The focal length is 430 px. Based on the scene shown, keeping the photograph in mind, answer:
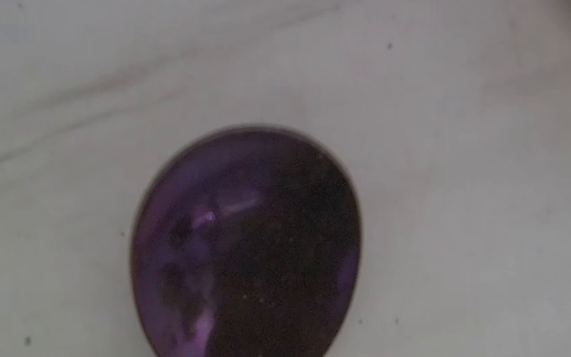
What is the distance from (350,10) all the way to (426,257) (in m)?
0.045

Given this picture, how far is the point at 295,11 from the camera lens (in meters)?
0.080

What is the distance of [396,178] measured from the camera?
0.086 m

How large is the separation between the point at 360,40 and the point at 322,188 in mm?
25

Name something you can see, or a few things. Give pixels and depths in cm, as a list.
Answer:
- purple spoon [247,261]: 8.1 cm

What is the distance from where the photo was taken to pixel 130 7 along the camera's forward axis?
0.074 metres

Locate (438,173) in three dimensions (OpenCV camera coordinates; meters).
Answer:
(0.028, 0.000, 0.087)

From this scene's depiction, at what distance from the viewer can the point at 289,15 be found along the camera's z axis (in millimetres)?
79

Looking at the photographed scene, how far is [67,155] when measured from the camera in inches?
2.91

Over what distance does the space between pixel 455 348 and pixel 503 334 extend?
1.0 centimetres

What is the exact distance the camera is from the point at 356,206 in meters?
0.085

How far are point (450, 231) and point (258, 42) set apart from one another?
50 millimetres

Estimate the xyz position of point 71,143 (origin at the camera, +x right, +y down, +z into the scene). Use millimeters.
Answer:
(-38, -6, 74)

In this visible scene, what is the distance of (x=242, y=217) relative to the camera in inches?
3.17

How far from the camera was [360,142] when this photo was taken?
0.084 m
